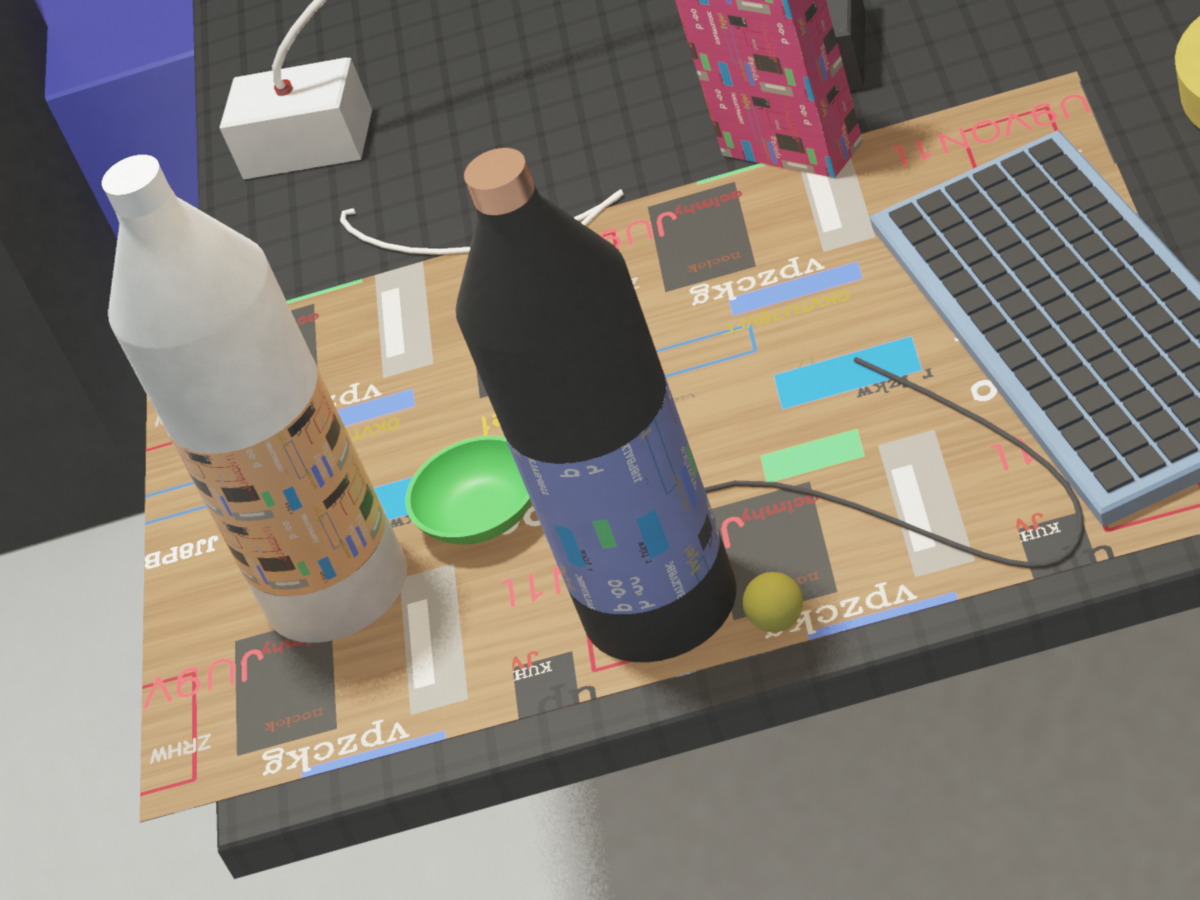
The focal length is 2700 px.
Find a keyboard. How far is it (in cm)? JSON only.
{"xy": [1066, 316], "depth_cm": 153.1}
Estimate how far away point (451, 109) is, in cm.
186.9
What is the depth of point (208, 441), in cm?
142.3
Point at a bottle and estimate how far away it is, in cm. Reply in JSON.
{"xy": [248, 412], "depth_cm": 141.1}
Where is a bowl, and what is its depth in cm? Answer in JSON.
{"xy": [468, 492], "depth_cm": 158.0}
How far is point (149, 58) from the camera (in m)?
3.02
